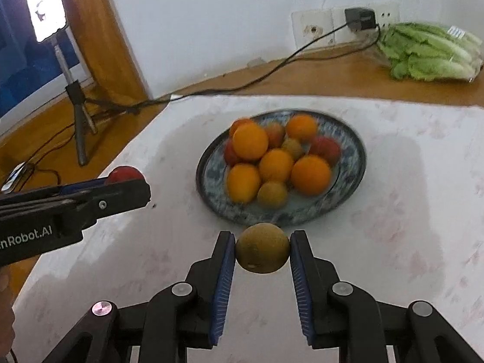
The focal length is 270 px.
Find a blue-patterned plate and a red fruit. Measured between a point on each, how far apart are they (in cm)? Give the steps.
Blue-patterned plate: pixel (300, 208), depth ≈ 23.3 cm
Red fruit: pixel (327, 148), depth ≈ 24.5 cm
Difference in the image plane ≈ 6.1 cm
Depth difference = 24.5 - 23.3 = 1.2 cm
Distance = √(difference in the image plane² + depth difference²) = √(6.1² + 1.2²) = 6.2 cm
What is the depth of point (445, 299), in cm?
14.6
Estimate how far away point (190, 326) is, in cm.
6.7
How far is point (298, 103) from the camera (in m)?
0.382
